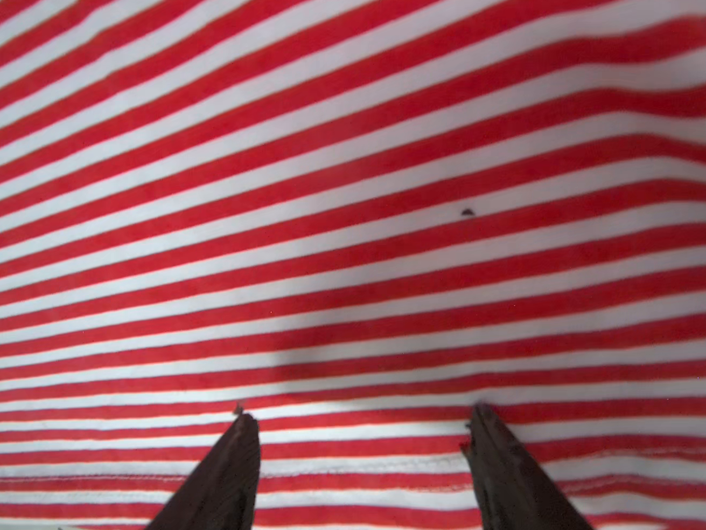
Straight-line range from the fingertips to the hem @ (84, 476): 13.8 centimeters.
